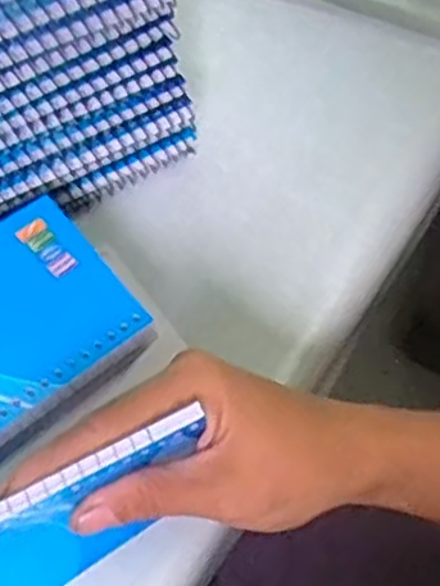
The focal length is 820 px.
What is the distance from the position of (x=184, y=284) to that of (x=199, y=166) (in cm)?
6.9

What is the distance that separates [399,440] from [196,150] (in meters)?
0.195

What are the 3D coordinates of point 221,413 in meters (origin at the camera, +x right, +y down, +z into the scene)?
(0.001, 0.043, 0.293)

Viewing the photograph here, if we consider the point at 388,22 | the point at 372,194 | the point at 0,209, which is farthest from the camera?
the point at 388,22

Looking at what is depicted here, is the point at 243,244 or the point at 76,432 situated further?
the point at 243,244

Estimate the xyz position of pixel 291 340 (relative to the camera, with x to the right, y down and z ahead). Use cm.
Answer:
(3.3, 2.2, 37.9)

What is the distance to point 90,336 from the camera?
13.33 inches

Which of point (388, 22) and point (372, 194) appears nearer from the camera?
point (372, 194)

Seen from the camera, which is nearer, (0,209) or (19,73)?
(19,73)

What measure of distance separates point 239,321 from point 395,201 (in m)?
0.105

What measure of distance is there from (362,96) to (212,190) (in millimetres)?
103

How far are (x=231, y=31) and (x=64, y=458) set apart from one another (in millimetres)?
283

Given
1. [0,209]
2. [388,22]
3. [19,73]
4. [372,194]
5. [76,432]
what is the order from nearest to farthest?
1. [76,432]
2. [19,73]
3. [0,209]
4. [372,194]
5. [388,22]

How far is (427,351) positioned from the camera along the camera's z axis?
118.3 centimetres

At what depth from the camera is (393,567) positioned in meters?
0.439

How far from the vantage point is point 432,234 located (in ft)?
3.747

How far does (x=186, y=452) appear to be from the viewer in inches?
11.88

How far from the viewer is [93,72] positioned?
0.350 metres

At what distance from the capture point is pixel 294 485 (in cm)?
29.9

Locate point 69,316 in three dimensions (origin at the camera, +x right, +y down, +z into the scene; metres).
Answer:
(-0.062, 0.009, 0.343)

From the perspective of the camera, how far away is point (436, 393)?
3.964 ft

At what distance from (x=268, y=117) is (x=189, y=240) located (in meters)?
0.087

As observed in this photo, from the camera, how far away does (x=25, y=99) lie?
34.2 cm
